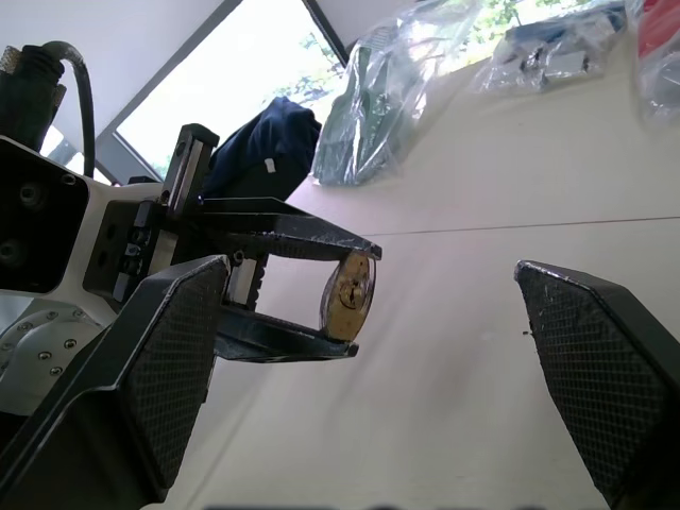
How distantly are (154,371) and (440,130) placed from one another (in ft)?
1.612

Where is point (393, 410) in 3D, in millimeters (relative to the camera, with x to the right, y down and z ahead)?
(35, 92, 246)

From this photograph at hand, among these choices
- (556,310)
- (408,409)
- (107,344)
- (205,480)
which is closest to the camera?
(107,344)

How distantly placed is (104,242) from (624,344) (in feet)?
0.500

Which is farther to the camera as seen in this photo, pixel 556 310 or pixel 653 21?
pixel 653 21

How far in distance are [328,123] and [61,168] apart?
480mm

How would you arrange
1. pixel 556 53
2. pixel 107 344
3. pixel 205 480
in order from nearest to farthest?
1. pixel 107 344
2. pixel 205 480
3. pixel 556 53

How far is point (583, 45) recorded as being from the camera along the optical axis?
0.404 metres

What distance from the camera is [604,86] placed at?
1.181 feet

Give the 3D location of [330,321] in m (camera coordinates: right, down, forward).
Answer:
(-0.001, 0.019, 0.123)

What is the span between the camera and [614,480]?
65 millimetres

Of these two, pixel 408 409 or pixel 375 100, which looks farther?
pixel 375 100

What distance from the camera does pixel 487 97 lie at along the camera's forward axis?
48.0 cm

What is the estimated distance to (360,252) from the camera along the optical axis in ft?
0.420

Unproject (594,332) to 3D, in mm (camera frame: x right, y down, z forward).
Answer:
(45, 13, 71)

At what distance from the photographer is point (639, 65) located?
326 mm

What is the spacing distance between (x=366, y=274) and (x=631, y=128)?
0.929 feet

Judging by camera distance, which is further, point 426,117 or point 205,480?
point 426,117

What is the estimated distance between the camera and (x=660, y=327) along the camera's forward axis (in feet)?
0.212

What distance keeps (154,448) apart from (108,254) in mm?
103

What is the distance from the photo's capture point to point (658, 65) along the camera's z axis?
0.985ft

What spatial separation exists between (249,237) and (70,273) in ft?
0.201

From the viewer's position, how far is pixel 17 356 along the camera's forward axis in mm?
194
